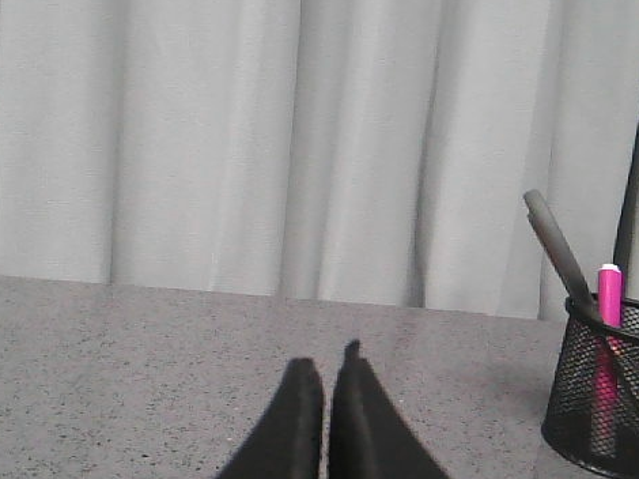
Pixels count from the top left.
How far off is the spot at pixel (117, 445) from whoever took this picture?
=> Depth: 38.4 centimetres.
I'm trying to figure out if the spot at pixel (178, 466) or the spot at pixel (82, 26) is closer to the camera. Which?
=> The spot at pixel (178, 466), it seems.
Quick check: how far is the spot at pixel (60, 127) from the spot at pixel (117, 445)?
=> Roughly 30.7 centimetres in a straight line.
